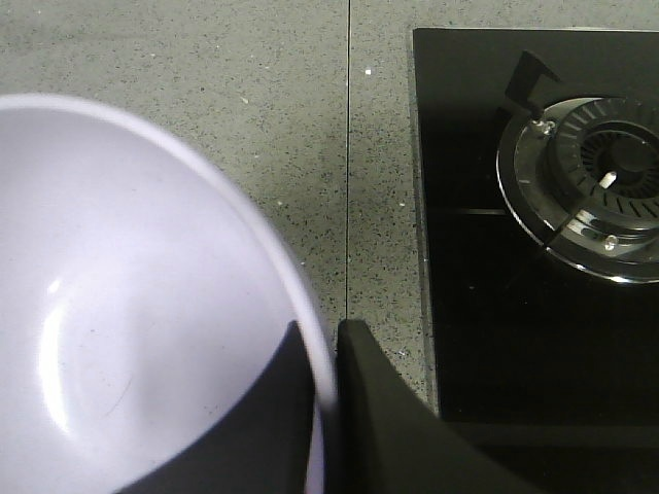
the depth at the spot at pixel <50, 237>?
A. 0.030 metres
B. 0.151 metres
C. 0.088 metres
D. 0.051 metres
B
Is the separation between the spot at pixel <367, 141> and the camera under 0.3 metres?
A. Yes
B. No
B
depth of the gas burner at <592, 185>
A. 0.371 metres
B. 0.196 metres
A
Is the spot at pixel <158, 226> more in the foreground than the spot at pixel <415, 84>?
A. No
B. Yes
B
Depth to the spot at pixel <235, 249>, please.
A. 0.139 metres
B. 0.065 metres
A
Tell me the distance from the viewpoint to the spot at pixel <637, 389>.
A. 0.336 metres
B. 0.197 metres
A
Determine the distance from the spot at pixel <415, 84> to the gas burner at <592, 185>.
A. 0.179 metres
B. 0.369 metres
A
